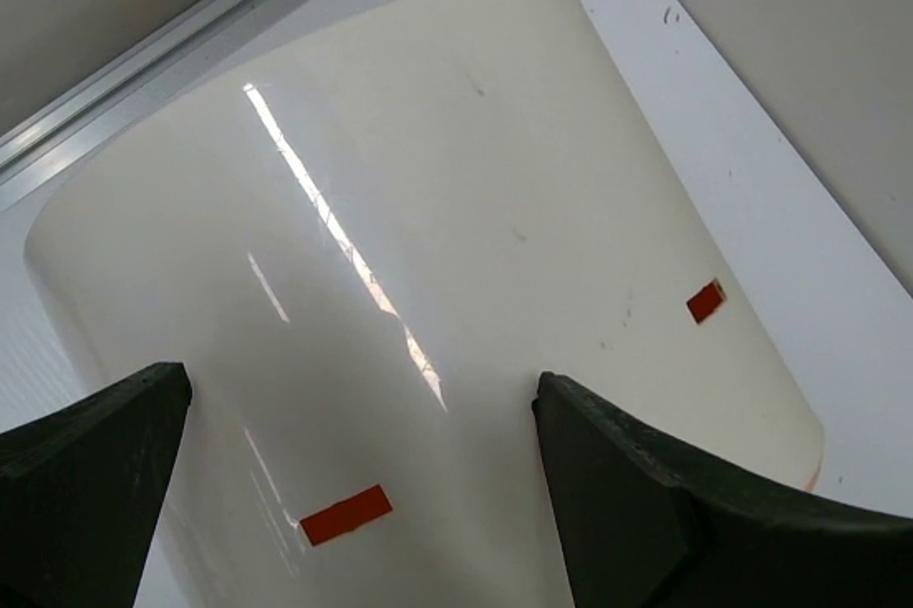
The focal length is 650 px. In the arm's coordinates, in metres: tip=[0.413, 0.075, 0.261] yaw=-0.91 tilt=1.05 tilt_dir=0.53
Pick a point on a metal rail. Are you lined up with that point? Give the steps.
Metal rail: pixel (101, 125)
Spot straight below the gripper: (356, 385)
Gap right in the picture ≈ -0.113 m
Gap up in the picture ≈ 0.169 m
Picture right, in the arm's axes = (cos(yaw), sin(yaw)) = (cos(-0.91), sin(-0.91)) = (0.614, -0.790)
Picture up, in the arm's axes = (-sin(yaw), cos(yaw)) = (0.790, 0.614)
Move = gap right · picture right + gap up · picture up = -0.113 · (0.614, -0.790) + 0.169 · (0.790, 0.614) = (0.064, 0.193) m
Goal = tip + move = (0.413, 0.075) + (0.064, 0.193) = (0.477, 0.268) m
Length of the move = √(0.064² + 0.193²) = 0.203 m
Lined up (within 0.02 m)? 0.203 ≥ 0.02, so no
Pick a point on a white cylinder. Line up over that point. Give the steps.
White cylinder: pixel (433, 323)
Spot straight below the gripper: (356, 385)
Gap right in the picture ≈ 0.014 m
Gap up in the picture ≈ 0.013 m
Picture right, in the arm's axes = (cos(yaw), sin(yaw)) = (cos(-0.91), sin(-0.91)) = (0.614, -0.790)
Picture up, in the arm's axes = (-sin(yaw), cos(yaw)) = (0.790, 0.614)
Move = gap right · picture right + gap up · picture up = 0.014 · (0.614, -0.790) + 0.013 · (0.790, 0.614) = (0.019, -0.003) m
Goal = tip + move = (0.413, 0.075) + (0.019, -0.003) = (0.432, 0.072) m
Length of the move = √(0.019² + (-0.003)²) = 0.019 m
Lined up already (within 0.02 m)? 0.019 < 0.02, so yes
